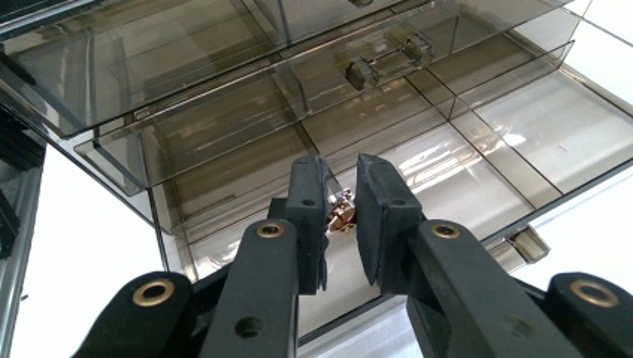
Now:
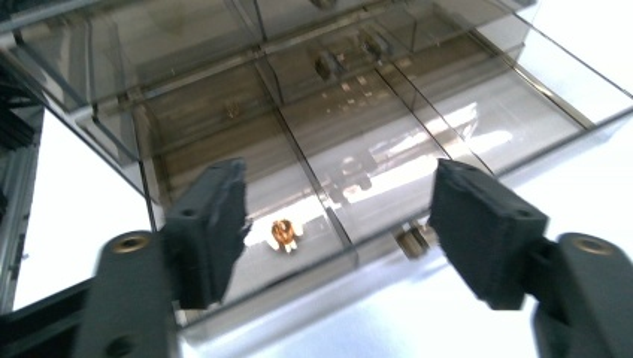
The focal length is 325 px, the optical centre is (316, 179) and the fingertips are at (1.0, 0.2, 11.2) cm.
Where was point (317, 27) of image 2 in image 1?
[344, 31]
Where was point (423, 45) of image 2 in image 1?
[460, 46]
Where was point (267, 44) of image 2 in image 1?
[289, 50]
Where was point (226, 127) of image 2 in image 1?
[242, 145]
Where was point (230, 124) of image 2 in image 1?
[247, 141]
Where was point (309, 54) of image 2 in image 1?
[337, 60]
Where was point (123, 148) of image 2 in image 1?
[128, 174]
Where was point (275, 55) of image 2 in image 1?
[298, 63]
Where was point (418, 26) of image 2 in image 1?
[459, 24]
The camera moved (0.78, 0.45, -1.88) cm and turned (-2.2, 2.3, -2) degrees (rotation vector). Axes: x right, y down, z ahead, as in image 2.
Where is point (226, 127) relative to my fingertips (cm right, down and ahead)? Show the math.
Match in image 1: (242, 145)
Lens distortion: small
Corrected for the turn = (242, 145) rotated by (2.2, -2.3, 2) degrees = (229, 129)
Disparity in x = 229 − 226 = 3 px, too small to triangulate
Depth by eye ≈ 15.4 cm
Right of the camera = (x − centre x) × depth ÷ focal length = (226 − 316) × 15.4 ÷ 325 = -4.3 cm
Down from the camera = (y − centre y) × depth ÷ focal length = (127 − 179) × 15.4 ÷ 325 = -2.5 cm
From the fingertips = (right, down, depth) − fingertips = (-4.3, -2.5, 15.4) − (1.0, 0.2, 11.2) = (-5.3, -2.7, 4.2) cm
Between the fingers? no
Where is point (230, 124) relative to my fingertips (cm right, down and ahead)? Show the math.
Match in image 1: (247, 141)
Lens distortion: small
Corrected for the turn = (247, 141) rotated by (2.2, -2.3, 2) degrees = (234, 125)
Disparity in x = 234 − 230 = 4 px, too small to triangulate
Depth by eye ≈ 15.3 cm
Right of the camera = (x − centre x) × depth ÷ focal length = (230 − 316) × 15.3 ÷ 325 = -4.0 cm
Down from the camera = (y − centre y) × depth ÷ focal length = (124 − 179) × 15.3 ÷ 325 = -2.6 cm
From the fingertips = (right, down, depth) − fingertips = (-4.0, -2.6, 15.3) − (1.0, 0.2, 11.2) = (-5.0, -2.8, 4.1) cm
Between the fingers? no
